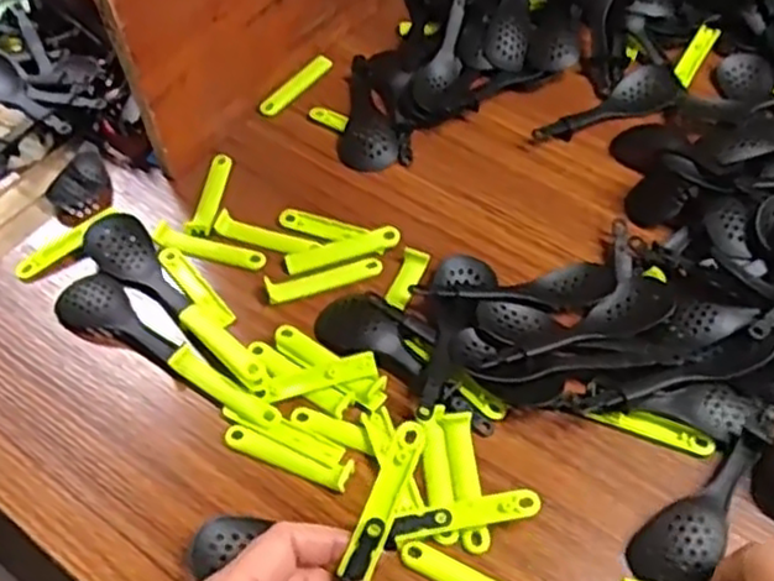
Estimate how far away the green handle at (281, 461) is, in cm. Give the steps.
Endpoints: (223, 438), (349, 478)
Physical size ≈ 7.3 cm
Apparent size = √((349 − 223)² + (478 − 438)²) = 132 px
Focal length ≈ 820 px
Distance = focal length × physical size / apparent size = 820 × 7.3 / 132 = 45.3 cm
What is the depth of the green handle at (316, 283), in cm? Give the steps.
Endpoints: (265, 291), (382, 269)
Physical size ≈ 7.8 cm
Apparent size = √((382 − 265)² + (291 − 269)²) = 119 px
Distance = focal length × physical size / apparent size = 820 × 7.8 / 119 = 53.7 cm
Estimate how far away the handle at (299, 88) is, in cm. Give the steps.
Endpoints: (261, 114), (328, 58)
Physical size ≈ 6.9 cm
Apparent size = √((328 − 261)² + (114 − 58)²) = 87 px
Distance = focal length × physical size / apparent size = 820 × 6.9 / 87 = 65.0 cm
